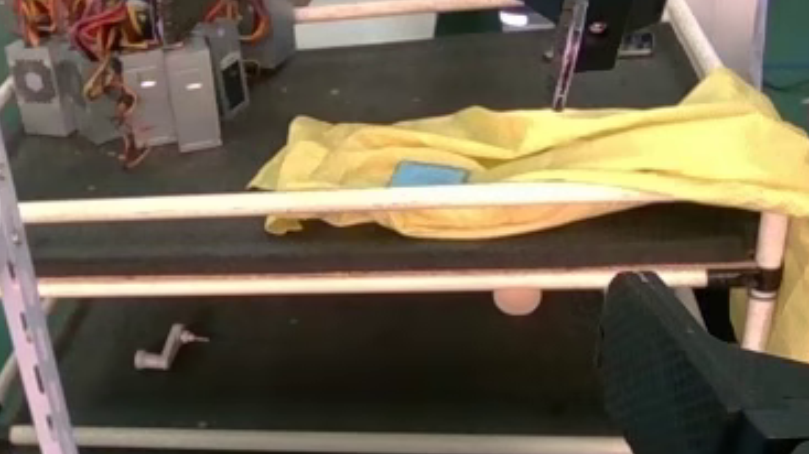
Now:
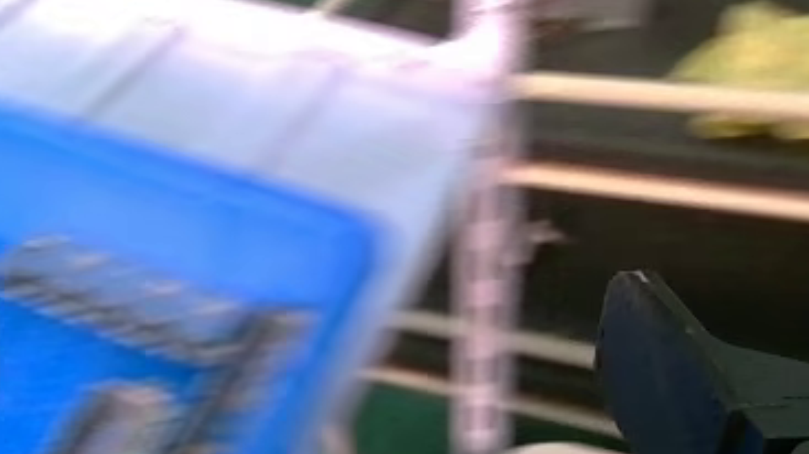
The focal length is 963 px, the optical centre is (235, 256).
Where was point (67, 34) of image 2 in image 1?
out of view
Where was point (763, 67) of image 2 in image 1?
[311, 170]
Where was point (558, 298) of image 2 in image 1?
[205, 389]
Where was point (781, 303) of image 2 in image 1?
[387, 362]
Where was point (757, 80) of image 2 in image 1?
[306, 182]
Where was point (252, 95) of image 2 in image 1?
out of view
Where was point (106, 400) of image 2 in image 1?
out of view
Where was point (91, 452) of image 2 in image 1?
out of view
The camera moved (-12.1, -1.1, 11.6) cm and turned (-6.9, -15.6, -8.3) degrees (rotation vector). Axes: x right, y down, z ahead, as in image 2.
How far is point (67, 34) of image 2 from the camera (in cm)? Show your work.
In image 1: out of view, so can't triangulate
Depth ~ 64.9 cm
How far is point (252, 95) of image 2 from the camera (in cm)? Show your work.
In image 1: out of view, so can't triangulate
Depth ~ 58.6 cm
